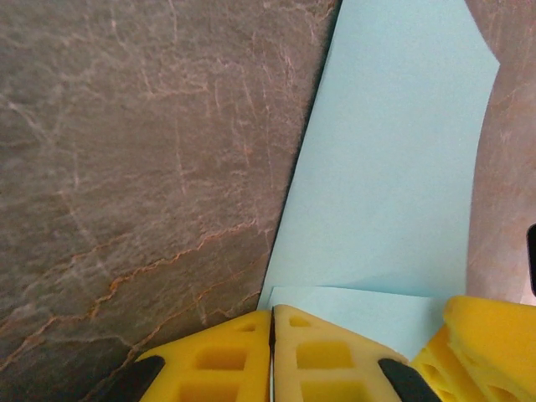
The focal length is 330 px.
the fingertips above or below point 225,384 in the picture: above
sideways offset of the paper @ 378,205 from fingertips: 4 cm right
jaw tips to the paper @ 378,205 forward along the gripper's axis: 4 cm
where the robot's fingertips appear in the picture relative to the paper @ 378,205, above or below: below
